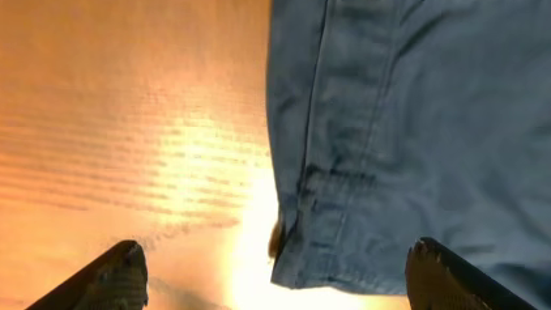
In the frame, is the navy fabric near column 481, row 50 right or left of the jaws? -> Right.
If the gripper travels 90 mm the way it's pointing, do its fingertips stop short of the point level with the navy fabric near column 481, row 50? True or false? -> True.
